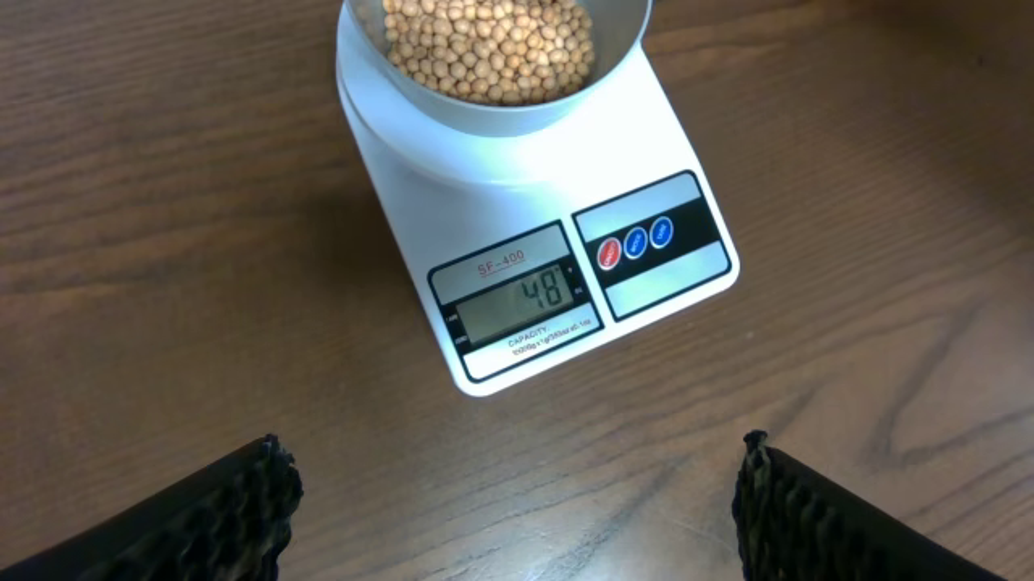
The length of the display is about 5.2 cm.
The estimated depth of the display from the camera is 24.2 cm.
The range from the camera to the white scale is 24.7 cm.
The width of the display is 2.1 cm.
